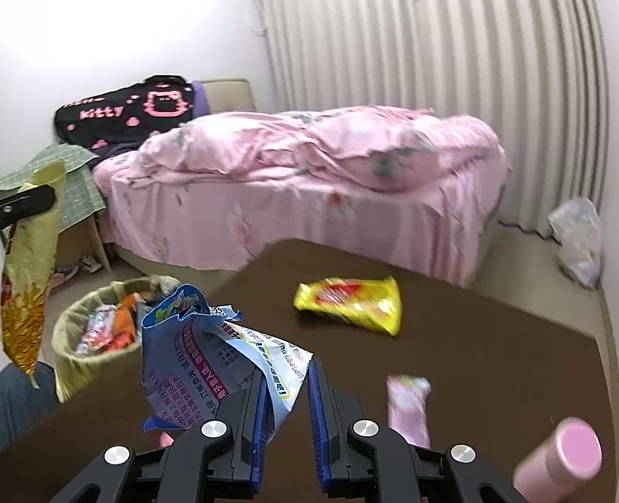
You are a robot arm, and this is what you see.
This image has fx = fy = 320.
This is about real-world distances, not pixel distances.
point-to-point distance point (x=202, y=34)–point (x=66, y=247) ... 1.95 meters
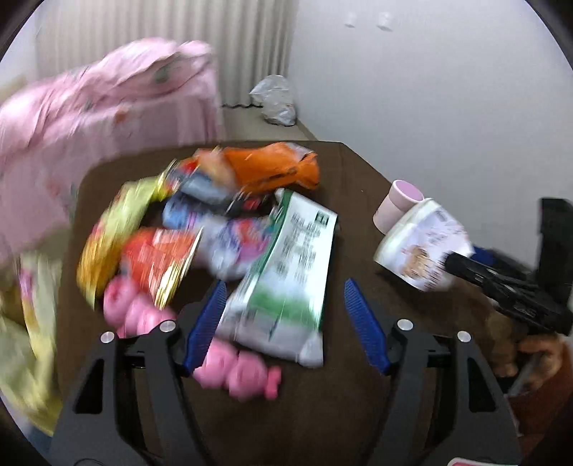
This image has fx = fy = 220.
point-to-point distance point (x=244, y=226)–point (x=111, y=255) ... 0.13 meters
